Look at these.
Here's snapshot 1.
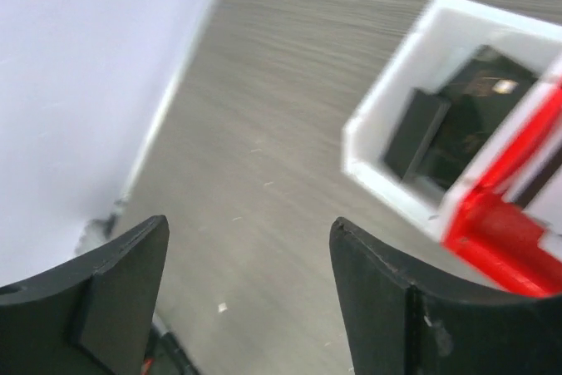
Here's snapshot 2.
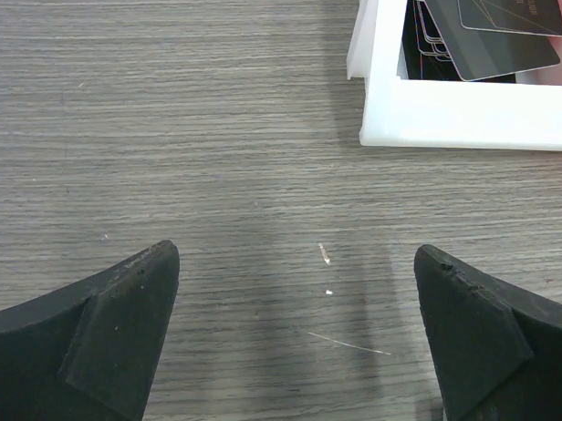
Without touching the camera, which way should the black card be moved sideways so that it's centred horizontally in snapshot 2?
left
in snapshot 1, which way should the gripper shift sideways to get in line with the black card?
right
